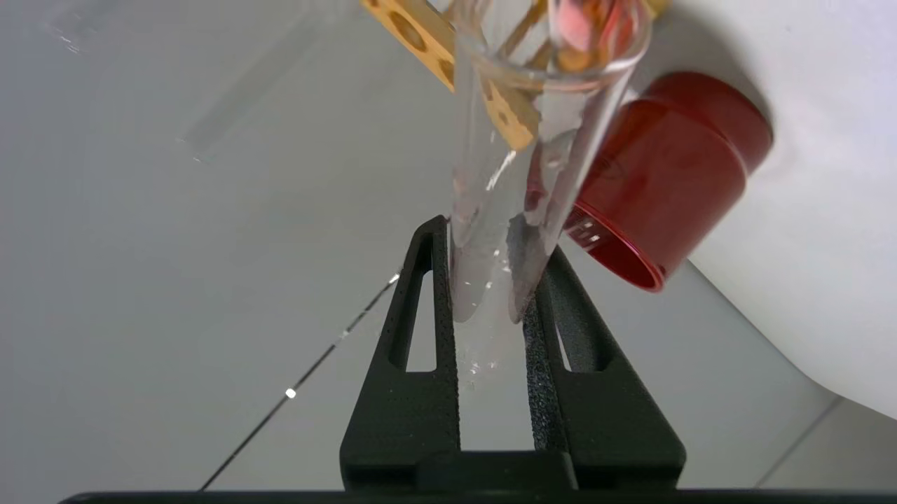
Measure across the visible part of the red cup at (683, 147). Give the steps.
Real size ≈ 11.2 cm
Edges: (605, 265), (726, 84)
Size in the image = √((726 - 605)² + (265 - 84)²) = 218 px
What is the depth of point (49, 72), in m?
0.383
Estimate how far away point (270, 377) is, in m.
0.426
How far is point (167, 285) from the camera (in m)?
0.411
